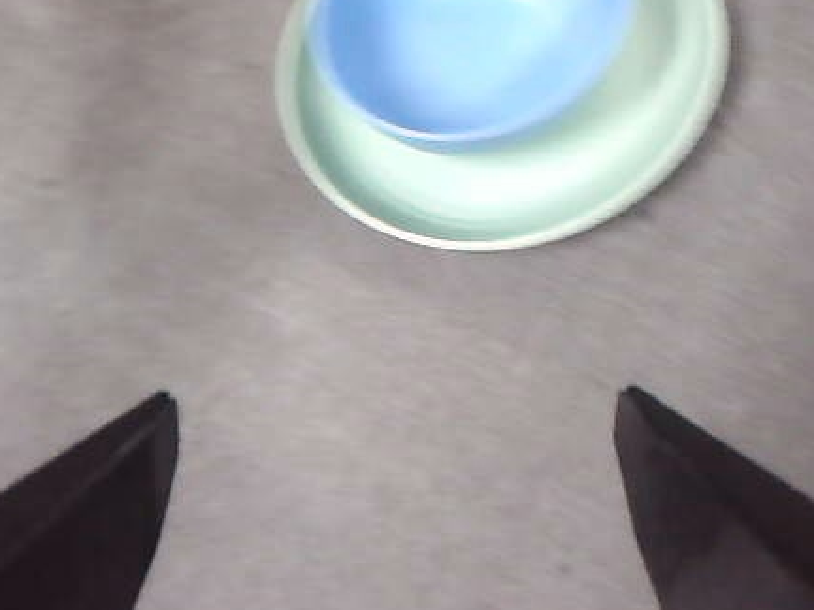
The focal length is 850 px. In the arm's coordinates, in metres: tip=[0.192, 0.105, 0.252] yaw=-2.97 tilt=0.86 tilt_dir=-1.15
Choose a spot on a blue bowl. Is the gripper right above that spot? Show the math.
Blue bowl: pixel (475, 4)
Going straight down, the gripper lands at: (557, 552)
Gap right in the image ~ -0.022 m
Gap up in the image ~ 0.260 m
Image right, in the arm's axes = (cos(yaw), sin(yaw)) = (cos(-2.97), sin(-2.97)) = (-0.985, -0.171)
Image up, in the arm's axes = (-sin(yaw), cos(yaw)) = (0.171, -0.985)
Move = gap right * image right + gap up * image up = -0.022 * (-0.985, -0.171) + 0.260 * (0.171, -0.985) = (0.066, -0.252) m
Target = tip + move = (0.192, 0.105) + (0.066, -0.252) = (0.258, -0.147) m
Length of the move = sqrt(0.066**2 + (-0.252)**2) = 0.260 m
Lined up (within 0.02 m)? 0.260 >= 0.02, so no
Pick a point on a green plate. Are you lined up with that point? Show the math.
Green plate: pixel (541, 187)
Going straight down, the gripper lands at: (557, 552)
Gap right in the image ~ 0.005 m
Gap up in the image ~ 0.152 m
Image right, in the arm's axes = (cos(yaw), sin(yaw)) = (cos(-2.97), sin(-2.97)) = (-0.985, -0.171)
Image up, in the arm's axes = (-sin(yaw), cos(yaw)) = (0.171, -0.985)
Move = gap right * image right + gap up * image up = 0.005 * (-0.985, -0.171) + 0.152 * (0.171, -0.985) = (0.021, -0.151) m
Target = tip + move = (0.192, 0.105) + (0.021, -0.151) = (0.213, -0.046) m
Length of the move = sqrt(0.021**2 + (-0.151)**2) = 0.152 m
Lined up (within 0.02 m)? 0.152 >= 0.02, so no
